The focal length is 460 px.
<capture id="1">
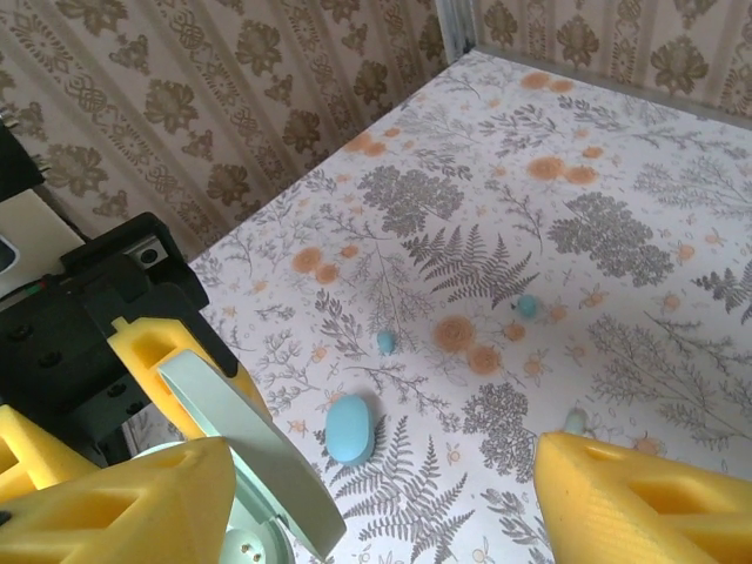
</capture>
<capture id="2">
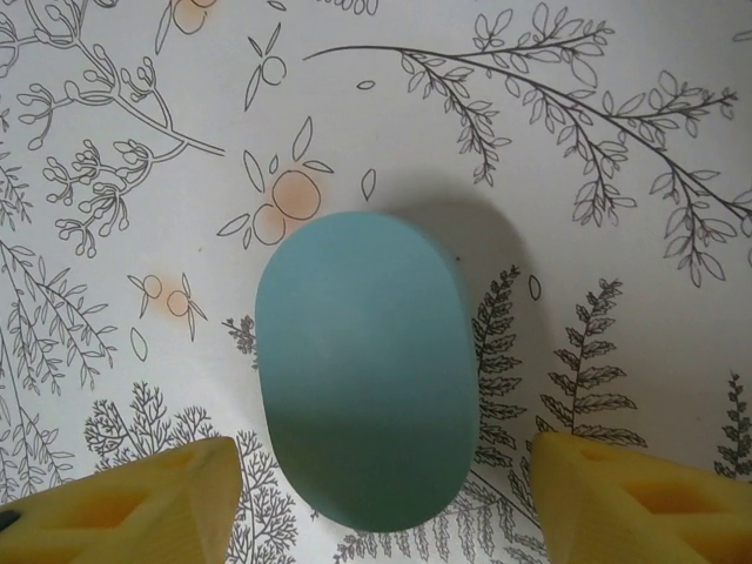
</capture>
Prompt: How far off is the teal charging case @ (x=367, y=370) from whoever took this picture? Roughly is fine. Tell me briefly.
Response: Maybe 0.08 m.

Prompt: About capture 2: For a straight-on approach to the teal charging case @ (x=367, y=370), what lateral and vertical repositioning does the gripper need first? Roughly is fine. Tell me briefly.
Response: 0.00 m left and 0.02 m up, then it's aligned.

